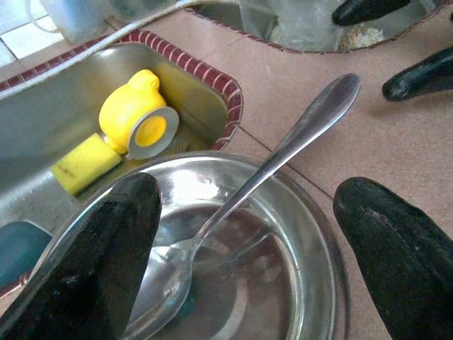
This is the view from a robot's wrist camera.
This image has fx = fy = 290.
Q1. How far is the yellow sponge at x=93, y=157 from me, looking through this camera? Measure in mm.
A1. 428

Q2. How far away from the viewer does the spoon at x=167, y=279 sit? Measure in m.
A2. 0.150

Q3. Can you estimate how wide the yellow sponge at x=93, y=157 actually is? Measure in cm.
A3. 8.6

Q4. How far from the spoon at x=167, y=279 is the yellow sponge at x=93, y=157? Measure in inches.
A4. 13.2

